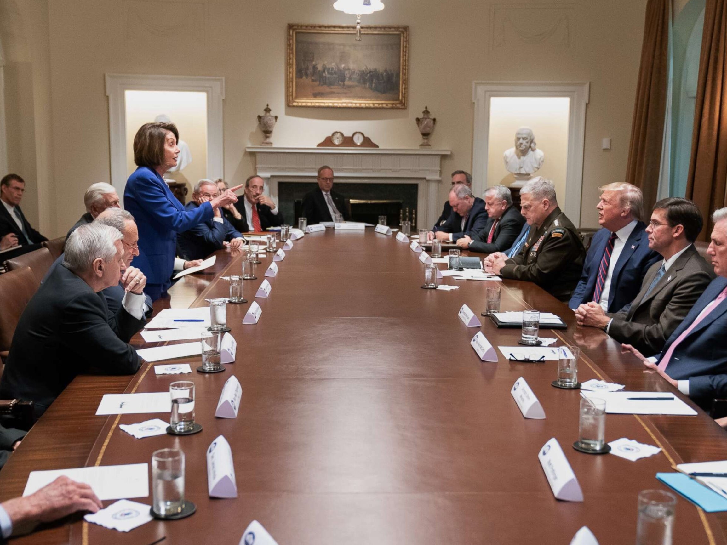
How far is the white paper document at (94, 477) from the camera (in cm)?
187.9
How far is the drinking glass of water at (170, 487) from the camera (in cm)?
169.5
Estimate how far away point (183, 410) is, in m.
2.164
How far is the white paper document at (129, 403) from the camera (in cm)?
242.8
